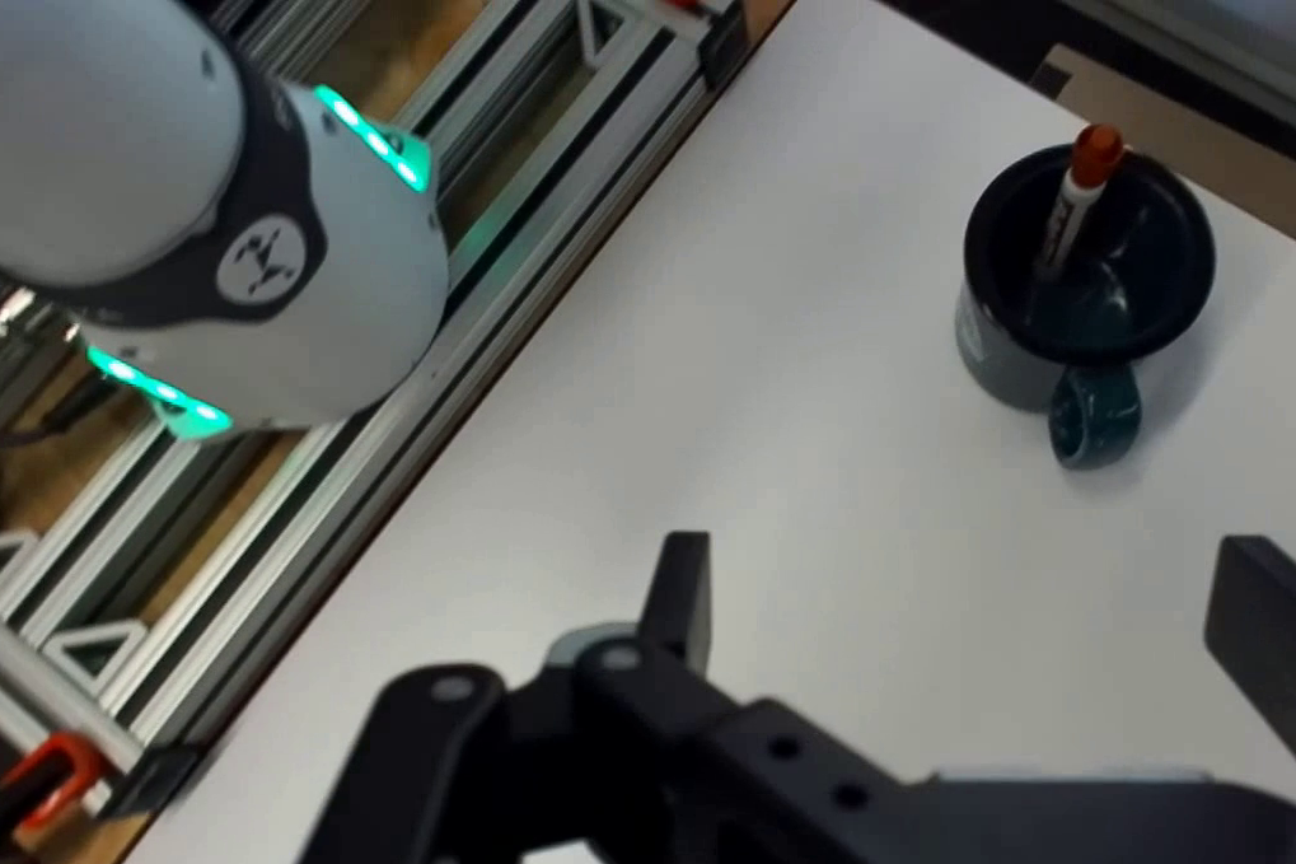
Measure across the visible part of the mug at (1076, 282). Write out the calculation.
Real size ≈ 12.5 cm
Endpoints: (1016, 406), (1139, 154)
Apparent size = √((1139 − 1016)² + (406 − 154)²) = 280 px
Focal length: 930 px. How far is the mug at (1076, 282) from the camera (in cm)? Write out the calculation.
Distance = focal length × real size ÷ apparent size = 930 × 12.5 ÷ 280 = 41.5 cm
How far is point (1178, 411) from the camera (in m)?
0.471
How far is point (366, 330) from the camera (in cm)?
42.3
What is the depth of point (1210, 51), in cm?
135.1
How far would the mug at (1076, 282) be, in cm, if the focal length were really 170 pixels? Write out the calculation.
Distance = focal length × real size ÷ apparent size = 170 × 12.5 ÷ 280 = 7.6 cm
